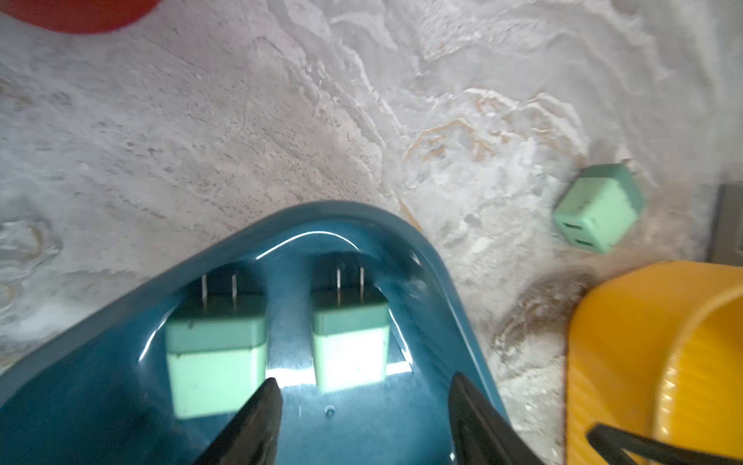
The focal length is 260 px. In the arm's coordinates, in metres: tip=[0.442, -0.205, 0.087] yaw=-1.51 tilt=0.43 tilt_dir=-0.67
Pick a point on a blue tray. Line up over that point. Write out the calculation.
Blue tray: at (86, 394)
Going straight down, the gripper lands at: (343, 330)
Offset right in the image ≈ -0.111 m
Offset up in the image ≈ -0.015 m
Image right, in the arm's axes = (cos(yaw), sin(yaw)) = (cos(-1.51), sin(-1.51)) = (0.061, -0.998)
Image up, in the arm's axes = (-sin(yaw), cos(yaw)) = (0.998, 0.061)
Move = offset right · image right + offset up · image up = -0.111 · (0.061, -0.998) + (-0.015) · (0.998, 0.061) = (-0.022, 0.110) m
Goal = tip + move = (0.442, -0.205) + (-0.022, 0.110) = (0.420, -0.095) m
Distance to move = √((-0.022)² + 0.110²) = 0.112 m
Lined up before the move (within 0.02 m)? 0.112 ≥ 0.02, so no
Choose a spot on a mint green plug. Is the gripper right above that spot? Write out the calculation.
Mint green plug: at (597, 212)
Going straight down, the gripper lands at: (343, 330)
Offset right in the image ≈ 0.170 m
Offset up in the image ≈ 0.053 m
Image right, in the arm's axes = (cos(yaw), sin(yaw)) = (cos(-1.51), sin(-1.51)) = (0.061, -0.998)
Image up, in the arm's axes = (-sin(yaw), cos(yaw)) = (0.998, 0.061)
Move = offset right · image right + offset up · image up = 0.170 · (0.061, -0.998) + 0.053 · (0.998, 0.061) = (0.063, -0.166) m
Goal = tip + move = (0.442, -0.205) + (0.063, -0.166) = (0.505, -0.371) m
Distance to move = √(0.063² + (-0.166)²) = 0.178 m
Lined up (within 0.02 m)? 0.178 ≥ 0.02, so no
